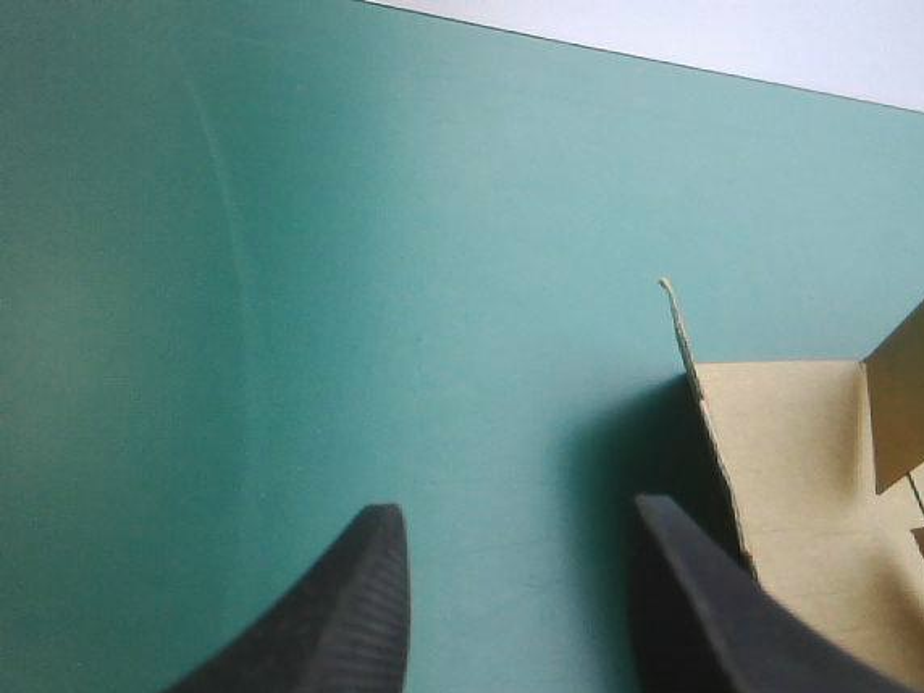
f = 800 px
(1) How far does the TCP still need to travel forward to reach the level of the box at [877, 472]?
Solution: around 21.9cm
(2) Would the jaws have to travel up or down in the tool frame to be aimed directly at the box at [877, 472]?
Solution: down
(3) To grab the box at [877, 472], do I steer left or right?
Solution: right
